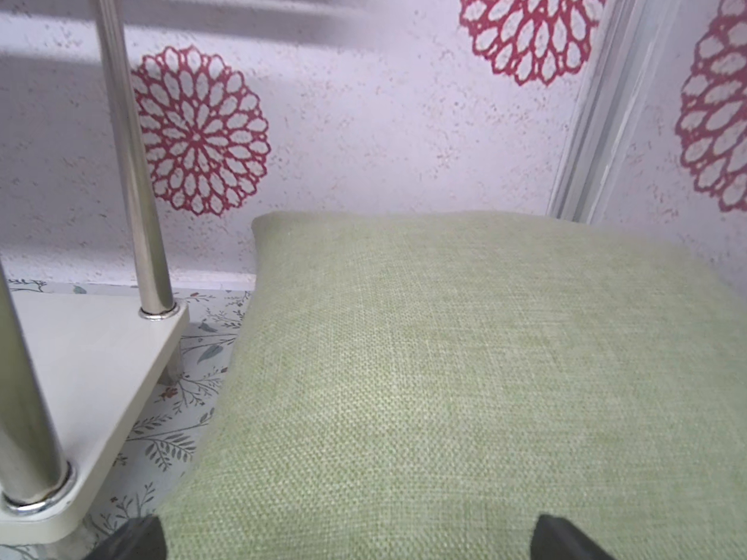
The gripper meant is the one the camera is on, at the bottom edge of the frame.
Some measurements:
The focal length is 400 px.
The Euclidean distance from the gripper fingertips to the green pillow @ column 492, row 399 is 10.0 centimetres.
